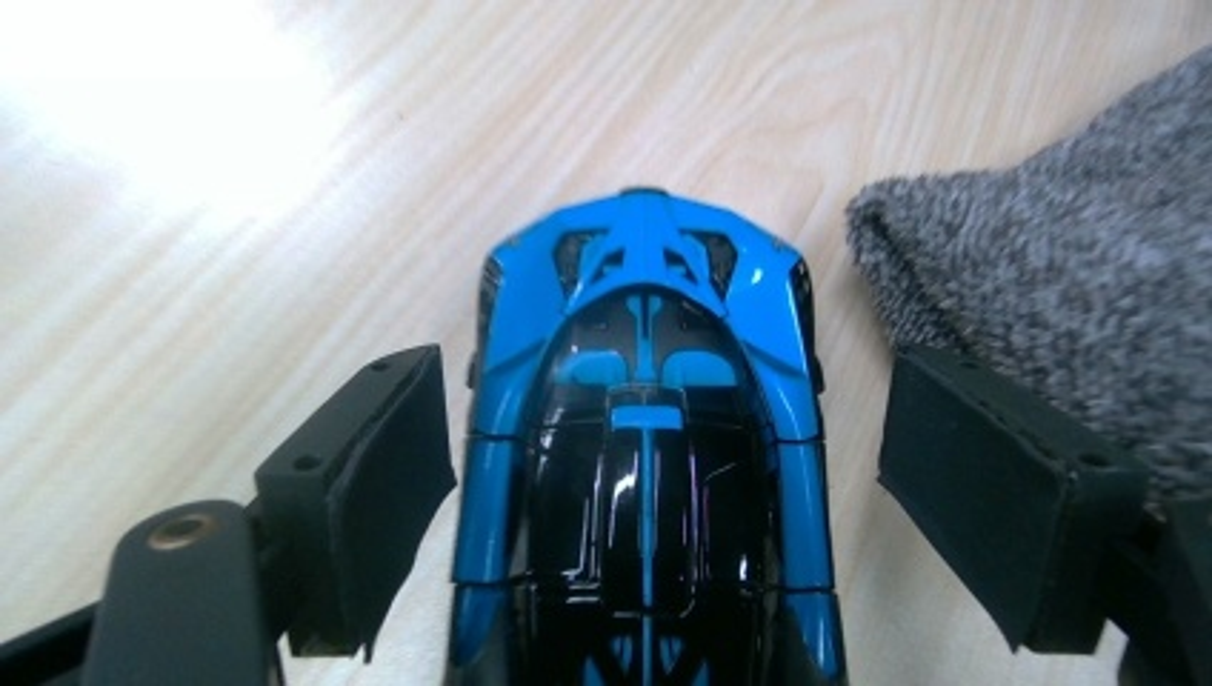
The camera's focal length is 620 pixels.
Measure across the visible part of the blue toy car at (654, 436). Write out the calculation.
True size ~ 6.0 cm
Edge pixels: (469, 435), (821, 438)
Size in the image = sqrt((821 - 469)**2 + (438 - 435)**2) = 352 px
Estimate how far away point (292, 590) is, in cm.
6.6
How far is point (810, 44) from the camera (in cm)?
18.7
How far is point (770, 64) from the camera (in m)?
0.184
